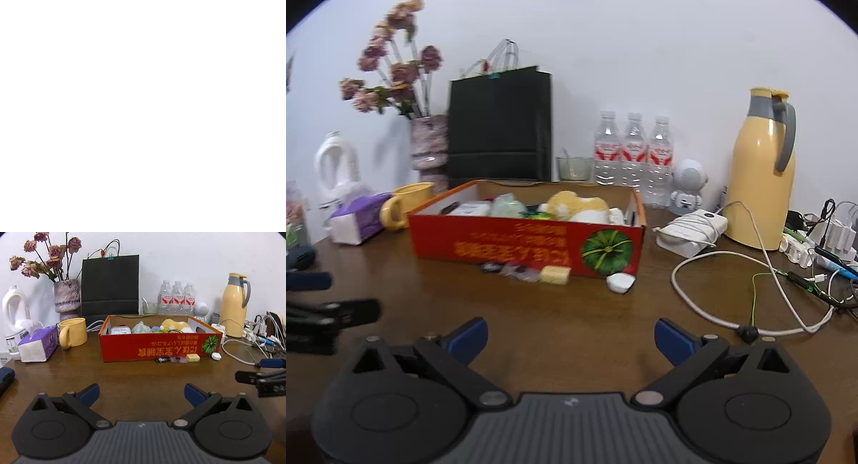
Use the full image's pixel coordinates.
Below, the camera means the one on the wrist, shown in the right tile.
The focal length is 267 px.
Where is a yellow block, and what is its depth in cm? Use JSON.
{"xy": [554, 275], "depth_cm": 30.8}
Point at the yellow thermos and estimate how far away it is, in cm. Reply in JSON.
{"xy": [761, 171], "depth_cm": 36.7}
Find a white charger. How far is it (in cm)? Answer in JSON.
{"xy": [694, 228], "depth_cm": 39.8}
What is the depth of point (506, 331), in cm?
23.7
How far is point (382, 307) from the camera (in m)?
0.249
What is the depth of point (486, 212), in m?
0.434
